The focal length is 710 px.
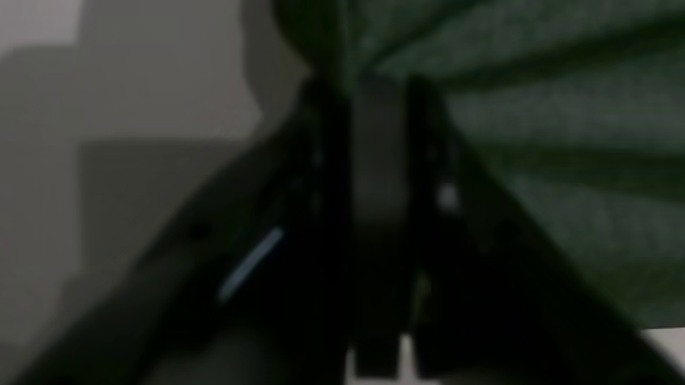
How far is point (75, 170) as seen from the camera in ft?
0.497

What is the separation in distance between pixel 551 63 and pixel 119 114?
96mm

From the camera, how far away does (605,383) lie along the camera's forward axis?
0.063 meters

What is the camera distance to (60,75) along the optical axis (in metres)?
0.144

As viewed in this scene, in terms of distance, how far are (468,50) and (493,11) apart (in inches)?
0.40

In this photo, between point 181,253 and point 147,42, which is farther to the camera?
point 147,42

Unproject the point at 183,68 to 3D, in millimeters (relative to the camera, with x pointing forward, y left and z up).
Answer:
(151, 34, 26)

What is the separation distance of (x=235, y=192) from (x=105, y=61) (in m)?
0.070

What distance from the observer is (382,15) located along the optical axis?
0.141 m

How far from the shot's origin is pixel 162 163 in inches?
6.15

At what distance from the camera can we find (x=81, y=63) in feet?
0.474

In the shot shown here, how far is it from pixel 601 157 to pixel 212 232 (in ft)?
0.381

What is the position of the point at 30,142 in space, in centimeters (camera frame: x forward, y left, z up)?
(14.7, 6.4, 1.0)

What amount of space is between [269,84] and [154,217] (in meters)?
0.039

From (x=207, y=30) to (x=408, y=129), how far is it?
0.204 feet

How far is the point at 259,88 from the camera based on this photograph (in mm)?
156

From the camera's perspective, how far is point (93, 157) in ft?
0.498

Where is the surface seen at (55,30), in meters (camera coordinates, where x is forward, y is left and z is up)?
(0.141, 0.057, 0.032)

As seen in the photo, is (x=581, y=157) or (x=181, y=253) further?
(x=581, y=157)

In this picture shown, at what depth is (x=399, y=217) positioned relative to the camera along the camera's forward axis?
0.099 meters
